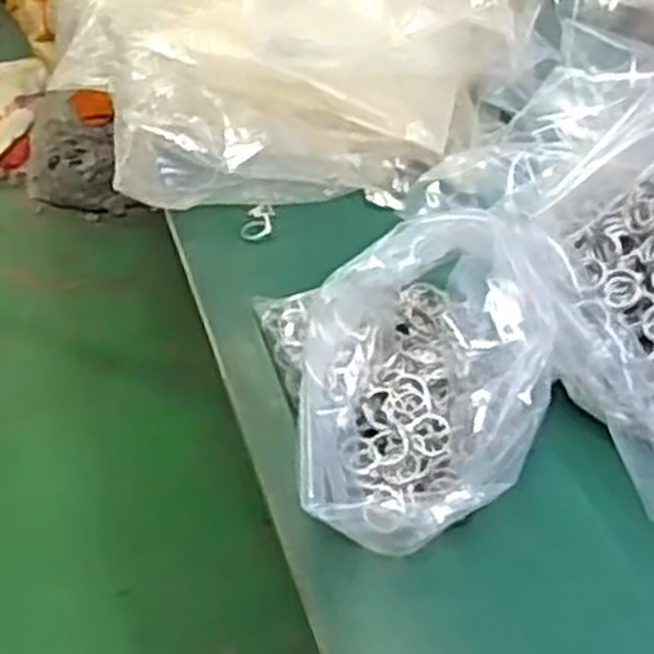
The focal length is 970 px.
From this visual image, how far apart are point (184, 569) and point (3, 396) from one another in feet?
1.320

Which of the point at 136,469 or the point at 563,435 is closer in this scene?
the point at 563,435

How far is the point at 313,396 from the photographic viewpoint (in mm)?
478

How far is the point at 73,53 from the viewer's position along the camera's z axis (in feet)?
2.668

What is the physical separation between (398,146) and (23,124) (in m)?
1.299

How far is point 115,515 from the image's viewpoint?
1328mm

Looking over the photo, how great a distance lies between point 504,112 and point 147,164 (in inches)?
10.55

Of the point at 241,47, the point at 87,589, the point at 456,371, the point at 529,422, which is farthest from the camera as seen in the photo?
the point at 87,589

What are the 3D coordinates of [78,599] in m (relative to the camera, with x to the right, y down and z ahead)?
(-0.320, 0.346, 1.264)

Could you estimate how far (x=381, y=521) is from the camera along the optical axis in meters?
0.491

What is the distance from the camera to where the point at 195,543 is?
4.240 ft

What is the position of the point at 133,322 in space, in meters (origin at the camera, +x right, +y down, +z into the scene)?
(-0.295, -0.008, 1.463)

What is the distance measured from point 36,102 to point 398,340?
1.445 metres

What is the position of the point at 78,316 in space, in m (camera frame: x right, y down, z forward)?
(-0.389, -0.017, 1.494)

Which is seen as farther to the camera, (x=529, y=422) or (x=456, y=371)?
(x=456, y=371)

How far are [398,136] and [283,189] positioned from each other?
3.40 inches

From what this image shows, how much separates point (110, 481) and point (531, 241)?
98.5 cm

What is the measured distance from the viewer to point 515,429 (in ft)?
1.510

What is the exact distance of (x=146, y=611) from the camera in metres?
1.245

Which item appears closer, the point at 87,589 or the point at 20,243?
the point at 87,589

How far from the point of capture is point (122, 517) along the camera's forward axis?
1.326 m

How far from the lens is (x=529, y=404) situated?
452 millimetres

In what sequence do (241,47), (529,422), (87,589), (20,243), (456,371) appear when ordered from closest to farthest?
(529,422) → (456,371) → (241,47) → (87,589) → (20,243)
